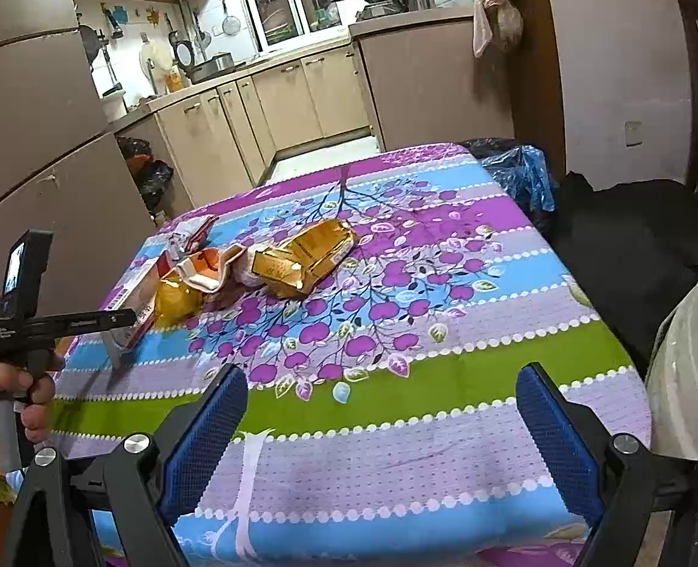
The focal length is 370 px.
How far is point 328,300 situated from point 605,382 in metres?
0.233

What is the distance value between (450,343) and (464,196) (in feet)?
0.742

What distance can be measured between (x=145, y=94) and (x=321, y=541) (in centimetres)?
249.1

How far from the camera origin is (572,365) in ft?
0.656

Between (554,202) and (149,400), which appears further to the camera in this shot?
(554,202)

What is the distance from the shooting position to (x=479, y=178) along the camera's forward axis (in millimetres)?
435

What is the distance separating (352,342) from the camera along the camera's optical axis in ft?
0.914

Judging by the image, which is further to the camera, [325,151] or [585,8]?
[325,151]

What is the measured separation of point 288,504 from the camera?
0.185 metres

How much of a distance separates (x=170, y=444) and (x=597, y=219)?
105.7 centimetres

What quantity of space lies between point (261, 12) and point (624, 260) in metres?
3.253

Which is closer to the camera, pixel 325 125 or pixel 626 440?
pixel 626 440

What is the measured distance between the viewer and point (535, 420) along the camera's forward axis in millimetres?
94

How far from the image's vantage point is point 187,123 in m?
1.411

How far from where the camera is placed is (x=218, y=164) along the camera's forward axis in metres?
1.689

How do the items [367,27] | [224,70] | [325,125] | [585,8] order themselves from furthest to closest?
1. [325,125]
2. [224,70]
3. [367,27]
4. [585,8]

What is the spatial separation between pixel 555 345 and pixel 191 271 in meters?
0.333

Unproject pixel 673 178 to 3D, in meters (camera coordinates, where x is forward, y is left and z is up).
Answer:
(0.999, -1.296, 0.410)

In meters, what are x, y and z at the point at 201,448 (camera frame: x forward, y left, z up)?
(0.085, 0.040, -0.044)

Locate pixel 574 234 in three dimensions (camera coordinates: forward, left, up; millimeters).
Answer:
(815, -581, 123)

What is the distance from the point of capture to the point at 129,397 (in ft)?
0.968

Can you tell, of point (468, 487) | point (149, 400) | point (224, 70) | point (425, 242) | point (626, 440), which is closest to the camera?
point (626, 440)

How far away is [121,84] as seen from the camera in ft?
5.274
